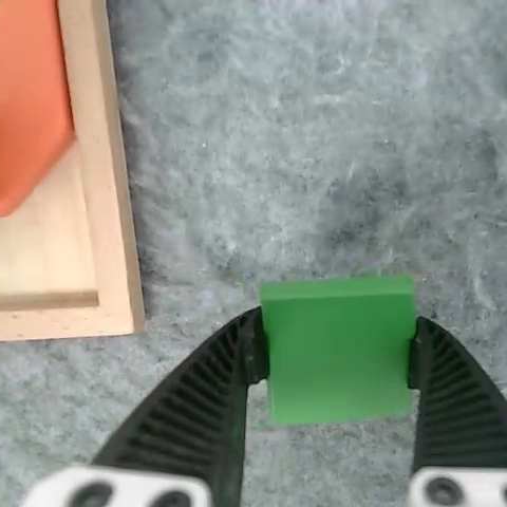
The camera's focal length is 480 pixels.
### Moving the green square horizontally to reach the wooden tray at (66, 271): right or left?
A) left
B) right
A)

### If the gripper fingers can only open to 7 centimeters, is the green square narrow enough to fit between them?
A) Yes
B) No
A)

